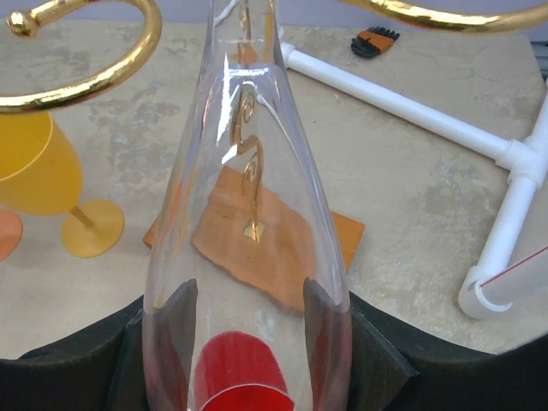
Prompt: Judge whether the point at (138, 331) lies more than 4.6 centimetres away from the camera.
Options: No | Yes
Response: Yes

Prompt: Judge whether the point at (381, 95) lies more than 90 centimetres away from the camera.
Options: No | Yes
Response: No

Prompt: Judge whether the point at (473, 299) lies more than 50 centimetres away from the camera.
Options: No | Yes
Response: No

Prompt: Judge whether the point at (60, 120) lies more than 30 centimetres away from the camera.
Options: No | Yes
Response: Yes

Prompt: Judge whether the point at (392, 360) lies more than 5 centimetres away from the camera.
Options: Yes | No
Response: Yes

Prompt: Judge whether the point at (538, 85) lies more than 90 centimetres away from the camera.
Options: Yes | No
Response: No

